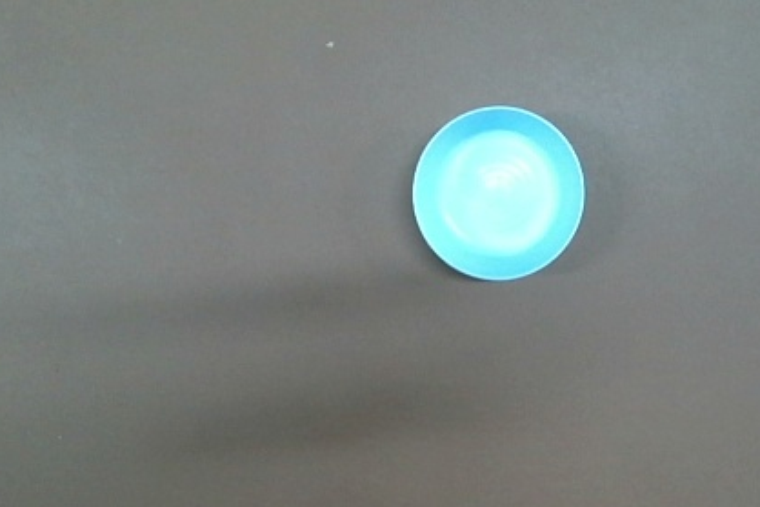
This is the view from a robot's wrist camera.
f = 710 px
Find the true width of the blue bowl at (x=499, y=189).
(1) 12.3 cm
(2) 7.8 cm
1

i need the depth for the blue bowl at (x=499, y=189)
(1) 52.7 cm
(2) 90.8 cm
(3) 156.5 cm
1

